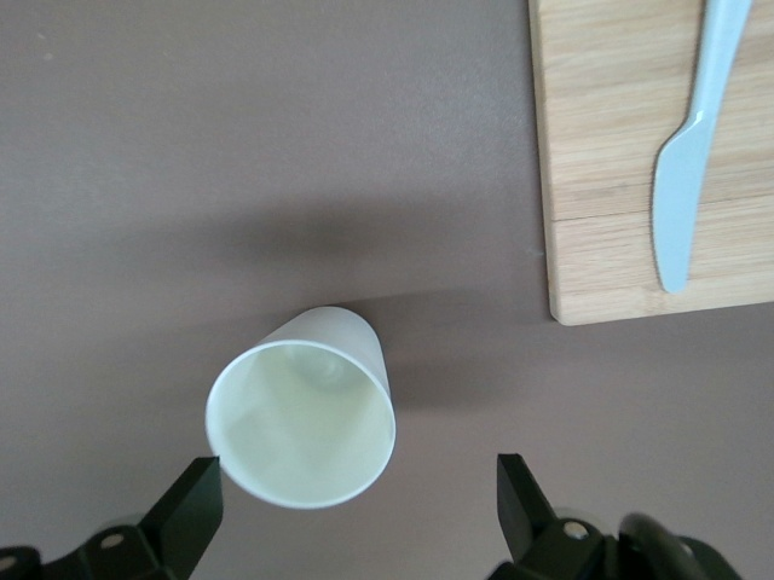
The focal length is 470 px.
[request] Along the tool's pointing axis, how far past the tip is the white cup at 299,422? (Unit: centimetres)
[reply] roughly 6.5 cm
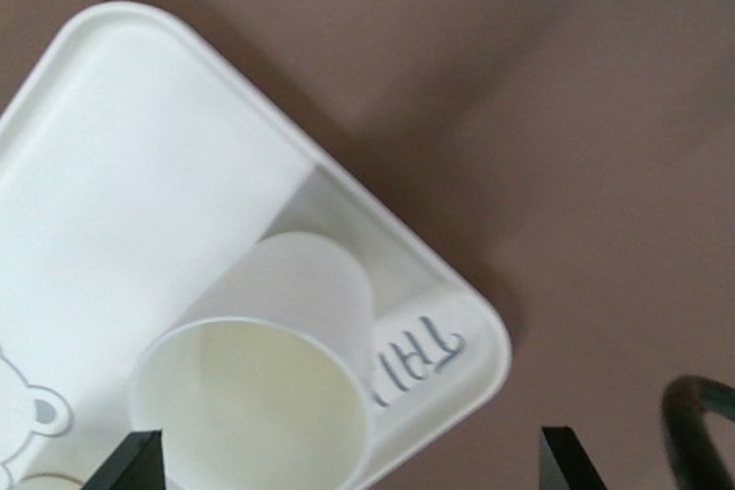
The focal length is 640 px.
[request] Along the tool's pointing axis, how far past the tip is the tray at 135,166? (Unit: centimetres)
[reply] roughly 10.0 cm
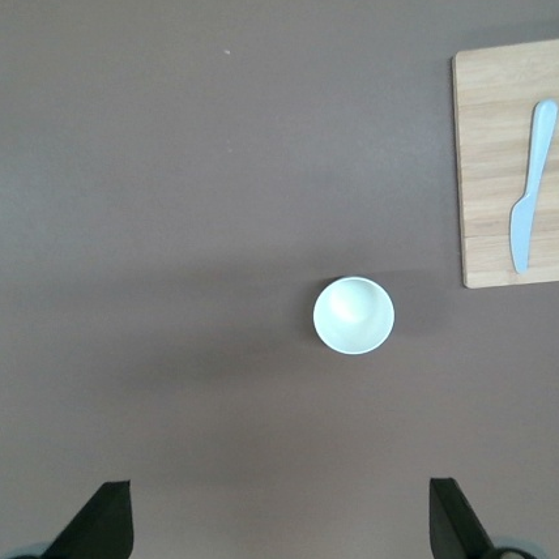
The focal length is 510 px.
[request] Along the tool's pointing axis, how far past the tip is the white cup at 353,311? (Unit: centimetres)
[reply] roughly 36.7 cm
